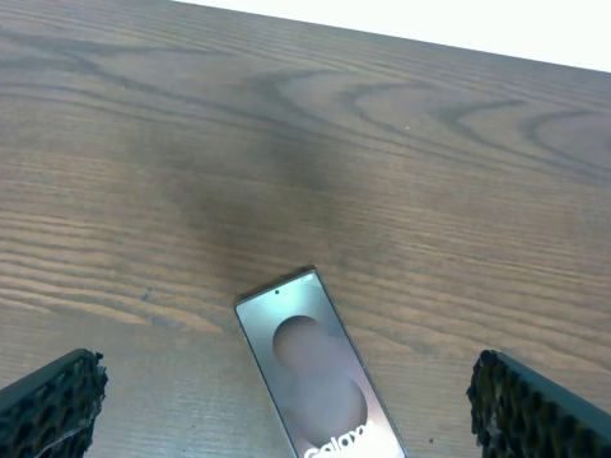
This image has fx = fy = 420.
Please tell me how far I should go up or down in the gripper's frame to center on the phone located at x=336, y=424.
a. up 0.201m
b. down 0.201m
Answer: b
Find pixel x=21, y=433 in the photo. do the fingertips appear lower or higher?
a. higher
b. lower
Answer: a
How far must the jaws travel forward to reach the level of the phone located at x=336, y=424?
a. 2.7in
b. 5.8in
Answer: b
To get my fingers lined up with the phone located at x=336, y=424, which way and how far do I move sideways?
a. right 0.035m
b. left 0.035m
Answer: a
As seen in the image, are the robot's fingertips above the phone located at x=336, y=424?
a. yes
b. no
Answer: a
